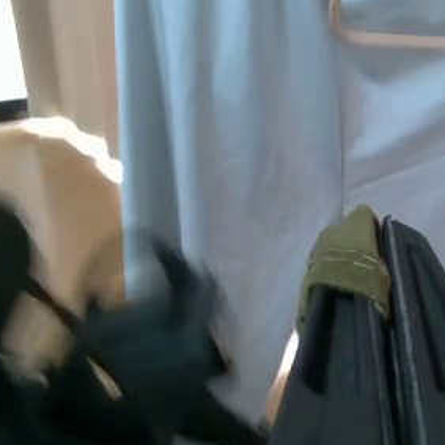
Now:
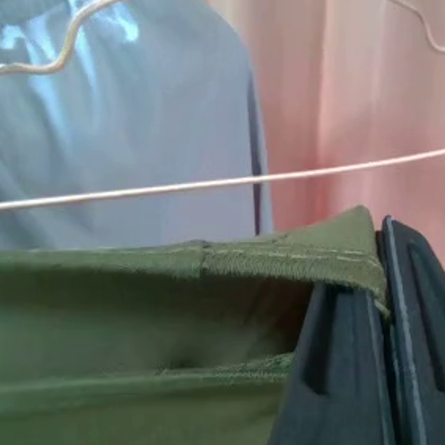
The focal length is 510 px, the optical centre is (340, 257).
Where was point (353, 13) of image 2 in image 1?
out of view
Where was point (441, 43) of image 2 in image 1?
out of view
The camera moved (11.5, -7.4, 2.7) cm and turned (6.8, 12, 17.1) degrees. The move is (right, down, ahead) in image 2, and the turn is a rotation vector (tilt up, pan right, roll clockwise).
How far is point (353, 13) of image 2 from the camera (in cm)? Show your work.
In image 1: out of view, so can't triangulate
Depth ≈ 56.3 cm
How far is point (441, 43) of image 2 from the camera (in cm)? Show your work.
In image 1: out of view, so can't triangulate
Depth ≈ 55.5 cm
